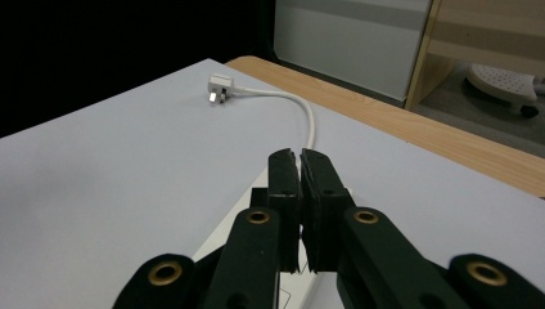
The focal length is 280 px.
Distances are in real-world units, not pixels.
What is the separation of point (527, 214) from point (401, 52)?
4.045 ft

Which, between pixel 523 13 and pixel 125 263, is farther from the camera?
pixel 523 13

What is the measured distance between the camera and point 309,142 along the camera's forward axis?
323 millimetres

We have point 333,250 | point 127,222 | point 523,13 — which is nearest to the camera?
point 333,250

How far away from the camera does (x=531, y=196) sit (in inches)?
10.04

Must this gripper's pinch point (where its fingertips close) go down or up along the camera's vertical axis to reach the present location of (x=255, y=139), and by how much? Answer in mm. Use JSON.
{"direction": "up", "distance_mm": 24}

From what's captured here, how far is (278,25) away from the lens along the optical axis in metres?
1.631

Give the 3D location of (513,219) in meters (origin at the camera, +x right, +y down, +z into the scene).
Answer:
(0.207, 0.056, 0.238)

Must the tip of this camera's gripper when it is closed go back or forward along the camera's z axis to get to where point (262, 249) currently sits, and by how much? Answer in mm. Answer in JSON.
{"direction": "back", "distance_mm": 54}

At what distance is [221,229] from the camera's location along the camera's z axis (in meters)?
0.220

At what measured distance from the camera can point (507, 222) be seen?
0.777 ft

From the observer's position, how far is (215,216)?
0.260 meters

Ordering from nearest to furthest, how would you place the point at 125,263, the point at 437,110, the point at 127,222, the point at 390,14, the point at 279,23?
the point at 125,263 → the point at 127,222 → the point at 390,14 → the point at 437,110 → the point at 279,23

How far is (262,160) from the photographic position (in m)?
0.316

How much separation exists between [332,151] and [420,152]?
0.319 feet

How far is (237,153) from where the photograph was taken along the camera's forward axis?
328 mm

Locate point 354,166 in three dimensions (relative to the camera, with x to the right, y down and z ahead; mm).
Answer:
(88, 13, 300)

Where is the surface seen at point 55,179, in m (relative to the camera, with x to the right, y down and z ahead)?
(-0.244, 0.029, 0.313)

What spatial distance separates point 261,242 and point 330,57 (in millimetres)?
1597

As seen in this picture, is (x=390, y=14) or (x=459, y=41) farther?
(x=390, y=14)

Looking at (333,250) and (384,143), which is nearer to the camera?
(333,250)

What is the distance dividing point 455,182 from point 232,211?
0.219 metres

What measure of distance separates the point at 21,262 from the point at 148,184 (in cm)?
11.8

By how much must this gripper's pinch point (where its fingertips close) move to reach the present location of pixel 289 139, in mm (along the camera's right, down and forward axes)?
(13, -24, 230)

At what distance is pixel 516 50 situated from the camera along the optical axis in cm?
104.4

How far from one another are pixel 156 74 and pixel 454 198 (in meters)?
1.028

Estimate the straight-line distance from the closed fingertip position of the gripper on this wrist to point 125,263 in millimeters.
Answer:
194
